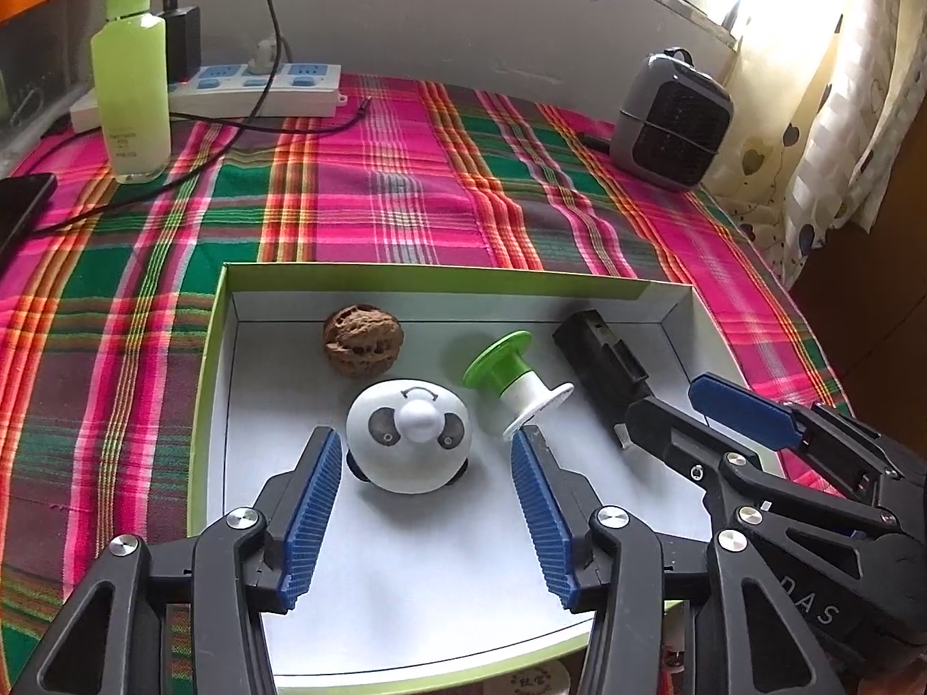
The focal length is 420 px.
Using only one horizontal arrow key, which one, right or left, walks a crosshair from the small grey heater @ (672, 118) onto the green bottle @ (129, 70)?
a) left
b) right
a
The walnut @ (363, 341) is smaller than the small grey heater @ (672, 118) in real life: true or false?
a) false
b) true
b
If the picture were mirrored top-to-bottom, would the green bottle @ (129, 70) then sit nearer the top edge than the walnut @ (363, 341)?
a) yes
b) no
b
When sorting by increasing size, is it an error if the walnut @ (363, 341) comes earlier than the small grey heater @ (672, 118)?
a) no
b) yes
a
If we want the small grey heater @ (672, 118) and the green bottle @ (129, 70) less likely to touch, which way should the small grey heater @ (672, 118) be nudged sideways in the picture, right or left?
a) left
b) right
b
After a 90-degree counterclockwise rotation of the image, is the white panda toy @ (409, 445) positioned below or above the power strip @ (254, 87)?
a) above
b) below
a
